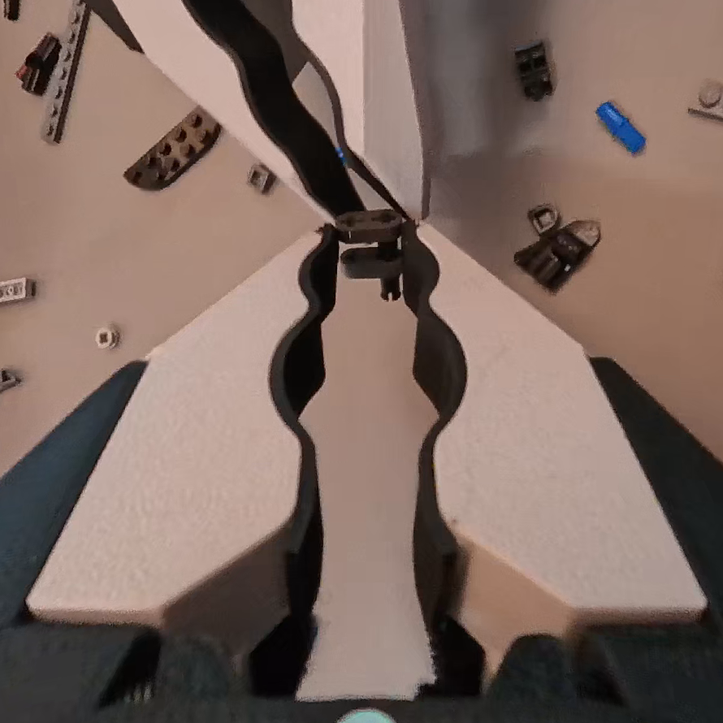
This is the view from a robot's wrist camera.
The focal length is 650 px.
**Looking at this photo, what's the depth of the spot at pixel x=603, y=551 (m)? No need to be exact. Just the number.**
0.07

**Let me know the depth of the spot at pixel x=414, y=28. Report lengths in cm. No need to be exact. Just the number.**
12

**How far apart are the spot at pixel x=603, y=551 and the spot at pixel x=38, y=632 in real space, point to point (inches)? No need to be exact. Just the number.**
2

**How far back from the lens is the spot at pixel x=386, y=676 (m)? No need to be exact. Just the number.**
0.20

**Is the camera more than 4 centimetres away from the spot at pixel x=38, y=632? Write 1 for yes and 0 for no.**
1

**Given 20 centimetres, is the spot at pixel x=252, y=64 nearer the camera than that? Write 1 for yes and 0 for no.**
1

